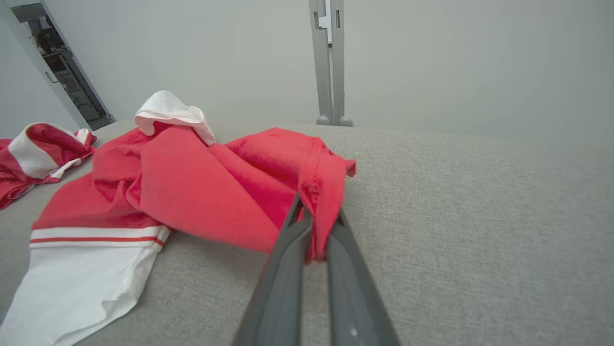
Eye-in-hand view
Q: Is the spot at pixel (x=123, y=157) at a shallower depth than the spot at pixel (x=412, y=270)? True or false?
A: false
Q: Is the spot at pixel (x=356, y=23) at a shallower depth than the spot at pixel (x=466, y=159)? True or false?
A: false
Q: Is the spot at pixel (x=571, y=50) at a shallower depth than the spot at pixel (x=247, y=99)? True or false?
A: true
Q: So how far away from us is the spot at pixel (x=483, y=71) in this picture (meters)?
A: 0.506 m
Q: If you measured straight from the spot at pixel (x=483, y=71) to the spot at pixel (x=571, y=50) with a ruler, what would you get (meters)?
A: 0.149 m
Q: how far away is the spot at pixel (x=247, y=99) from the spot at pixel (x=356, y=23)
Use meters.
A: 0.389 m
